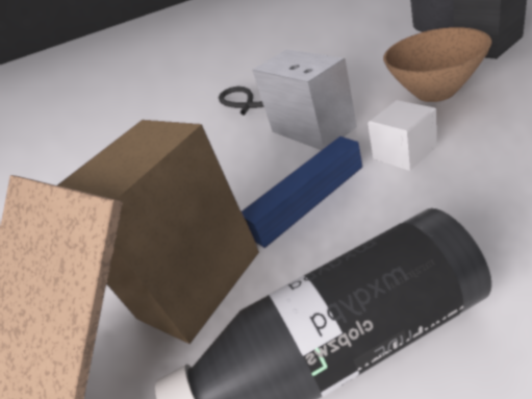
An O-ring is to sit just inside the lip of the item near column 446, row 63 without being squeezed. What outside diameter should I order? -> 7.7 cm
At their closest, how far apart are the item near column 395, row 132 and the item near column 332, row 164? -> 1.1 cm
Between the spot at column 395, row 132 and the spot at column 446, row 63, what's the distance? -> 13.3 cm
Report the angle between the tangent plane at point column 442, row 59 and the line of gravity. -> 35°
